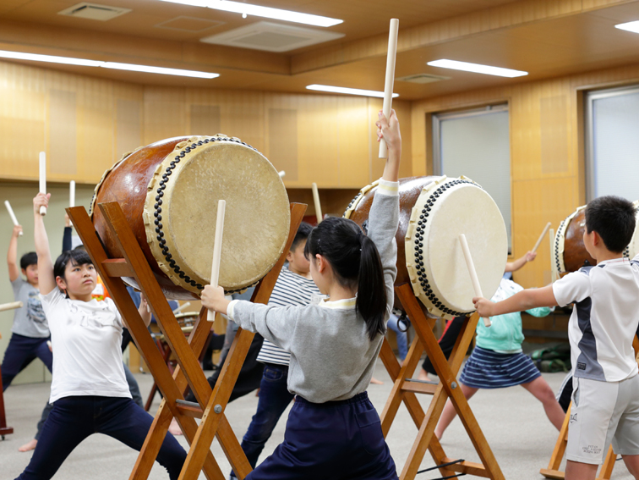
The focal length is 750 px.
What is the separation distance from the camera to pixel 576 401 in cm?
249

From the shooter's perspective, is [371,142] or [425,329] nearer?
[425,329]

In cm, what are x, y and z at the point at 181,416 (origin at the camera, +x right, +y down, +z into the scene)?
(-41, 53, 223)

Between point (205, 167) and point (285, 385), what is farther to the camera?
point (285, 385)

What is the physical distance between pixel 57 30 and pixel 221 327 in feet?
10.5

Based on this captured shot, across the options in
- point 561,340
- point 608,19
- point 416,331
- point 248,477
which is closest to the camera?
point 248,477

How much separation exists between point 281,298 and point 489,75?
493 cm

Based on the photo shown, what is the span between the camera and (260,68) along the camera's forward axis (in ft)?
22.7

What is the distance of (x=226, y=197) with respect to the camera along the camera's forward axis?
2083 millimetres

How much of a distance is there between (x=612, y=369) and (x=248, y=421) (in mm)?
2949

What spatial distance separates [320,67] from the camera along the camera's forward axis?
6.82 meters

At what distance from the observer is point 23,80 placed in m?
6.45

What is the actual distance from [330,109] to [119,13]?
2.97 meters

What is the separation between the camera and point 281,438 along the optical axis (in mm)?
4429

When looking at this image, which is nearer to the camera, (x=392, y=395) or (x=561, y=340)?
(x=392, y=395)

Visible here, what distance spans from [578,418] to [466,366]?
1554 mm

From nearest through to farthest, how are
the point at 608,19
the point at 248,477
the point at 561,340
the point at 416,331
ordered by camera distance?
the point at 248,477, the point at 416,331, the point at 608,19, the point at 561,340

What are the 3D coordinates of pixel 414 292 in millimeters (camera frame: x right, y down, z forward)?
(339, 187, 2683)

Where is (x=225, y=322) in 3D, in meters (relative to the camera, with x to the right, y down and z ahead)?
(-0.95, 0.83, 7.58)

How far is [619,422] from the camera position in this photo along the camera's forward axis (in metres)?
2.55

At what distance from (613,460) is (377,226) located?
204cm

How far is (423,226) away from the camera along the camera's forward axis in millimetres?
2629

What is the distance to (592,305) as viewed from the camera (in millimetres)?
2416
